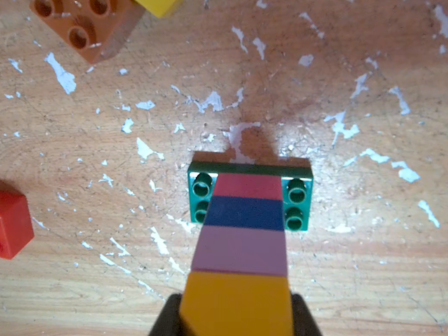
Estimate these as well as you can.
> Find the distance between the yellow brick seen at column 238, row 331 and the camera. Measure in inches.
3 inches
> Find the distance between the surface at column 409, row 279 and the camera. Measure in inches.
7 inches
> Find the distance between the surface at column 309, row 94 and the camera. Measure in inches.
5 inches
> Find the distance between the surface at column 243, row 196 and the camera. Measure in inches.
5 inches
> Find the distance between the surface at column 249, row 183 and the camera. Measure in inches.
6 inches
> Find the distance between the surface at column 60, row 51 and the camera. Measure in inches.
5 inches
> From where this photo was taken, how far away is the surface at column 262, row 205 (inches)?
5 inches
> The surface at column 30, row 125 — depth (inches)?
6 inches
